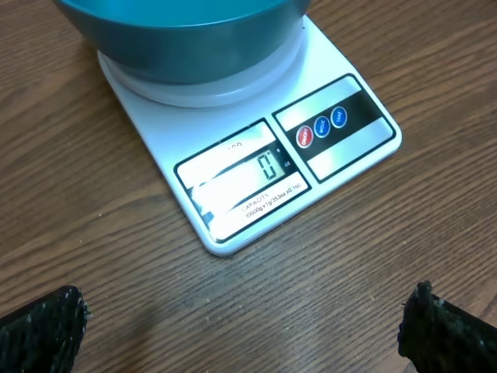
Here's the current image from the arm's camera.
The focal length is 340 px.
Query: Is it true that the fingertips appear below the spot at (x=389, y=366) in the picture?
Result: no
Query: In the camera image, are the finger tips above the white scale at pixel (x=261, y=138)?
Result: no
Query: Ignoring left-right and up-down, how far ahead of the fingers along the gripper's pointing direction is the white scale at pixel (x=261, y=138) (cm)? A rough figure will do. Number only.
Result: 14
